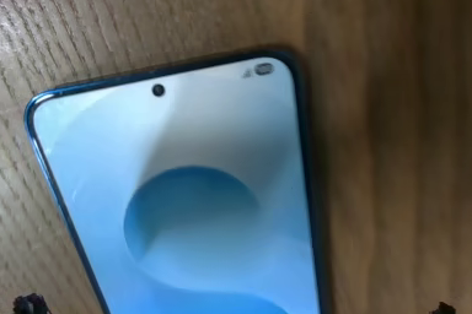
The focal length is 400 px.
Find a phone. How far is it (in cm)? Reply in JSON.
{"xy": [172, 144], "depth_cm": 11.4}
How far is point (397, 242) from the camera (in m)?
0.145
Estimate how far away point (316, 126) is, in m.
0.123
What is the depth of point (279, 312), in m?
0.144
